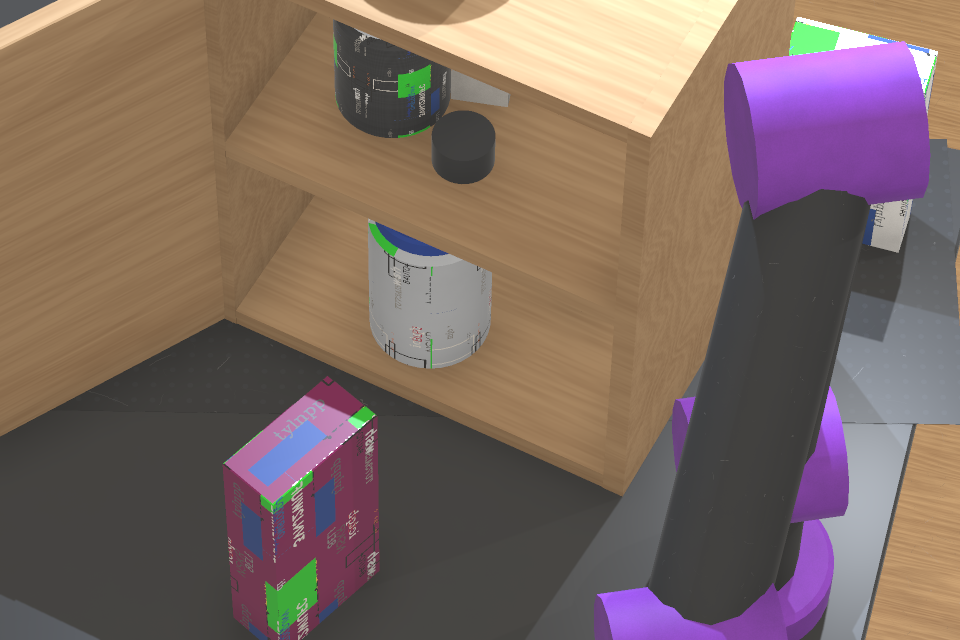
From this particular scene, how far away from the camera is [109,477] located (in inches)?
106.14

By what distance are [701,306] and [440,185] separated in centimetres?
21.0

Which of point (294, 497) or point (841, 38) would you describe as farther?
point (841, 38)

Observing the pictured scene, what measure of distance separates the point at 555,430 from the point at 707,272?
151 millimetres

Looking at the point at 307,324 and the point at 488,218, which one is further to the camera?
the point at 307,324

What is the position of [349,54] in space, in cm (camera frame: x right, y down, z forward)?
(-8.1, -16.6, 254.4)

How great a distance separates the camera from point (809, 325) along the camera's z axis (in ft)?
7.133

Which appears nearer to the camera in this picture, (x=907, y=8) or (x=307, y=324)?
(x=307, y=324)

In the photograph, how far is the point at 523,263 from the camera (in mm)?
2550

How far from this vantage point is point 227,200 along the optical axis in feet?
8.700

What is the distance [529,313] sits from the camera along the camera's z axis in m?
2.757

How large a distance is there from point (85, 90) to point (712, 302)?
47.1 centimetres

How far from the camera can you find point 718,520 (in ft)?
7.167

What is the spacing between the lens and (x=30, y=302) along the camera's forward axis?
8.579 feet

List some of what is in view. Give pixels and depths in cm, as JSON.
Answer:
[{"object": "box", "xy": [303, 513], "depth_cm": 251.0}]

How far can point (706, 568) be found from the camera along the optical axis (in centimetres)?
218.7

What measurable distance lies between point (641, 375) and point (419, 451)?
0.621 ft

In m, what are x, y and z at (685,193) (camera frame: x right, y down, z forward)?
(0.126, -0.078, 2.508)
